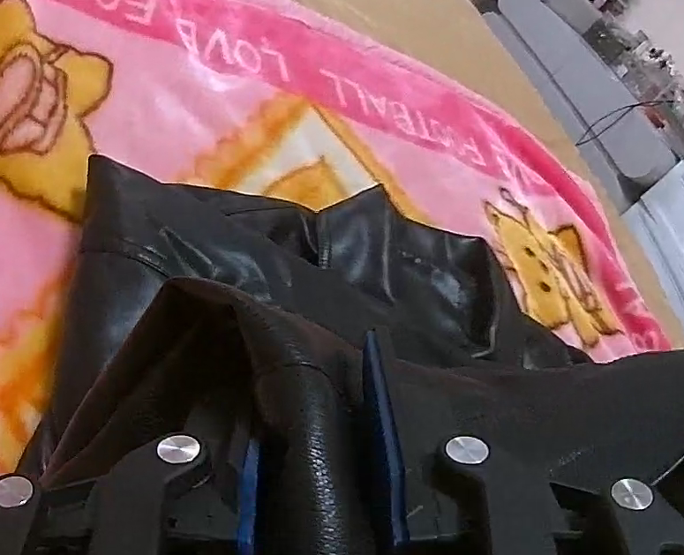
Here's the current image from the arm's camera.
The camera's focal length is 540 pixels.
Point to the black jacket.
<321, 272>

